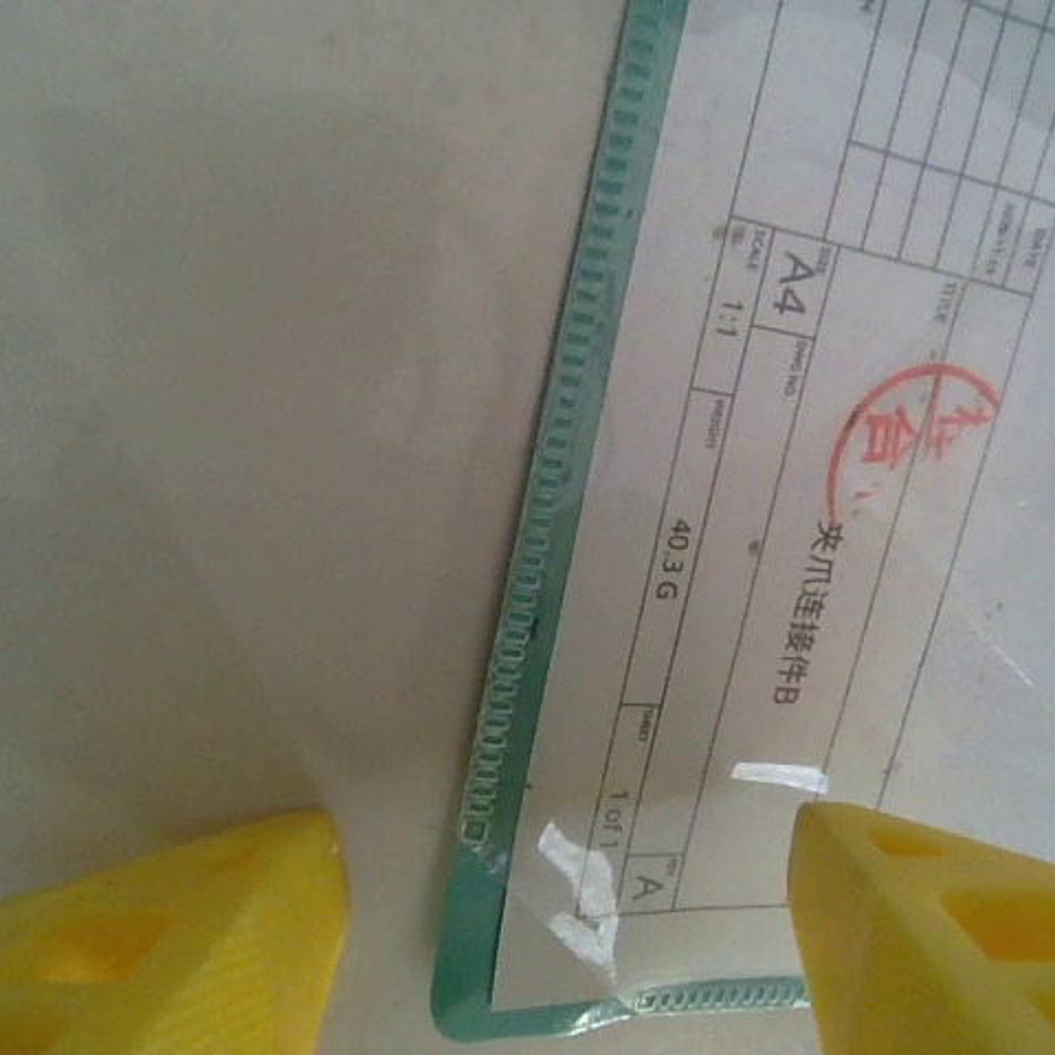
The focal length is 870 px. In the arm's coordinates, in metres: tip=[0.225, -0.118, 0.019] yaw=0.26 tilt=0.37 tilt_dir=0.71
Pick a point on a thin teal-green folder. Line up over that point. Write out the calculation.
Thin teal-green folder: at (550, 484)
Going straight down, the gripper lands at: (554, 832)
Offset right in the image ≈ 0.000 m
Offset up in the image ≈ 0.039 m
Image right, in the arm's axes = (cos(yaw), sin(yaw)) = (cos(0.26), sin(0.26)) = (0.966, 0.257)
Image up, in the arm's axes = (-sin(yaw), cos(yaw)) = (-0.257, 0.966)
Move = offset right × image right + offset up × image up = 0.000 × (0.966, 0.257) + 0.039 × (-0.257, 0.966) = (-0.010, 0.038) m
Target = tip + move = (0.225, -0.118) + (-0.010, 0.038) = (0.215, -0.080) m
Length of the move = √((-0.010)² + 0.038²) = 0.039 m
Already lined up (within 0.02 m)? 0.039 ≥ 0.02, so no
